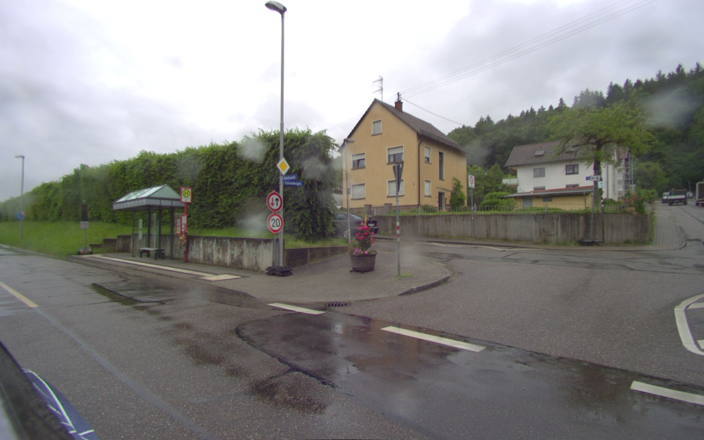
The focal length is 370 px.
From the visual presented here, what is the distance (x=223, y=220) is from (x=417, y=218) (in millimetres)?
10209

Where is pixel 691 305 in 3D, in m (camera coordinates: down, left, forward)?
(1.41, -5.80, 6.15)

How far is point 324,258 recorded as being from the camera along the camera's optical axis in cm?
1283

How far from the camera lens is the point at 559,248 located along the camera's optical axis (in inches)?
591

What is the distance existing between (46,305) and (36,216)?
49863 mm

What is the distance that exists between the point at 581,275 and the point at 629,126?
1662 cm

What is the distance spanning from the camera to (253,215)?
15.4 m

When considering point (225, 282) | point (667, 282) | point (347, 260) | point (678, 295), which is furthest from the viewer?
point (347, 260)

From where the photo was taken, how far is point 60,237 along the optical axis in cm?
2818

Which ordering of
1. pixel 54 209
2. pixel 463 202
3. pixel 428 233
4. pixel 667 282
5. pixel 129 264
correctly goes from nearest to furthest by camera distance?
1. pixel 667 282
2. pixel 129 264
3. pixel 428 233
4. pixel 463 202
5. pixel 54 209

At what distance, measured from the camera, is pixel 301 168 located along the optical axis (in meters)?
13.0

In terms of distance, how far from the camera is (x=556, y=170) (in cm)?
5339

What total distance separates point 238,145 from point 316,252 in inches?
297

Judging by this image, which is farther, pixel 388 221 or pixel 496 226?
pixel 388 221

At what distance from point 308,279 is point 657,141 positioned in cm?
2011

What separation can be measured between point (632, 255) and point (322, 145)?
11.0 meters

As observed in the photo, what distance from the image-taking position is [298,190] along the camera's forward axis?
44.0ft

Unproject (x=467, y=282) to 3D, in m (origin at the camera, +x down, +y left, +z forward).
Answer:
(1.46, -2.86, 8.65)

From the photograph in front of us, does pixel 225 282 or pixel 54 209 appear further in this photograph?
pixel 54 209

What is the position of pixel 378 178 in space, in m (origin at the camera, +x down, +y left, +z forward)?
(-3.39, -2.78, 31.73)

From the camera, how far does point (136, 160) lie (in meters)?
22.8

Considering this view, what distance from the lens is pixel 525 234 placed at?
16.6 m

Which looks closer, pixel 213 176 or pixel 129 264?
pixel 129 264
